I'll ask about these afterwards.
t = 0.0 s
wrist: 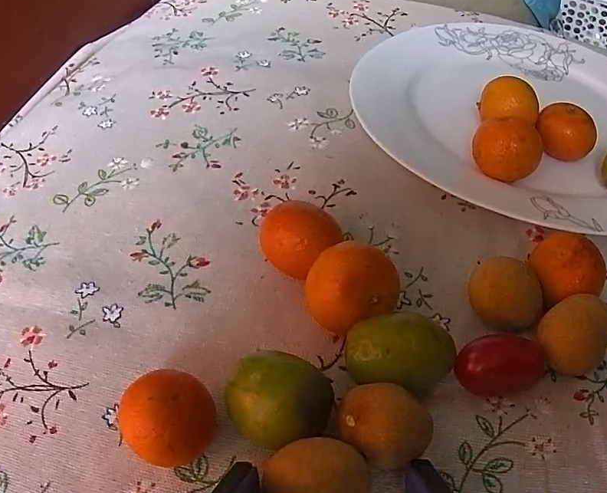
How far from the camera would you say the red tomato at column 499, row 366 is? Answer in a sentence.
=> The red tomato at column 499, row 366 sits 17.3 centimeters from the camera.
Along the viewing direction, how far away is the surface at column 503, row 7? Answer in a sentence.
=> The camera's distance to the surface at column 503, row 7 comes out to 38.8 centimeters.
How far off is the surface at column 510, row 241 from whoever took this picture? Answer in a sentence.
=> The photo places the surface at column 510, row 241 at a depth of 23.5 centimeters.
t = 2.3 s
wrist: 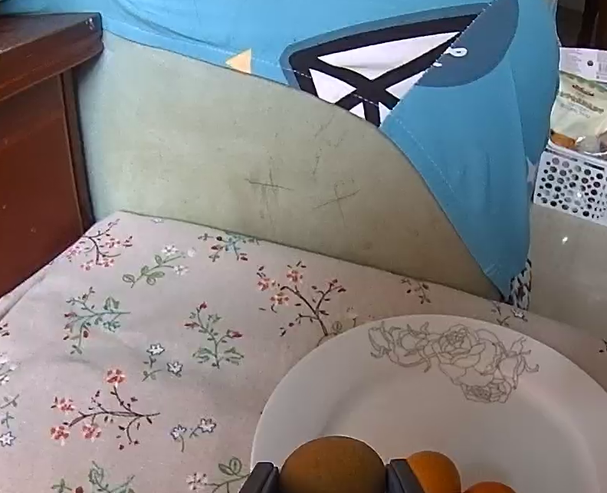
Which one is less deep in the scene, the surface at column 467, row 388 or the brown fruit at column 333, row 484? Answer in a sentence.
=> Between the surface at column 467, row 388 and the brown fruit at column 333, row 484, the lens is nearest to the brown fruit at column 333, row 484.
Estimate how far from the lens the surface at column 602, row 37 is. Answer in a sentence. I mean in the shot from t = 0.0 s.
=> The surface at column 602, row 37 has a depth from the camera of 111.0 centimeters.
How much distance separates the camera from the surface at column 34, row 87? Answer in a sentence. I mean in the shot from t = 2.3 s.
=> The camera's distance to the surface at column 34, row 87 comes out to 33.7 centimeters.
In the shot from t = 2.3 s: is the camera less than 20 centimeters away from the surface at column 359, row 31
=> no
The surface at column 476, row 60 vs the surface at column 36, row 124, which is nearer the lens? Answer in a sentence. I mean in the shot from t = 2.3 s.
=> From the camera's viewpoint, the closer of the surface at column 476, row 60 and the surface at column 36, row 124 is the surface at column 476, row 60.
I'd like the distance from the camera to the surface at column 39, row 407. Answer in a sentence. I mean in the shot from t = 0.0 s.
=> The depth of the surface at column 39, row 407 is 18.3 centimeters.
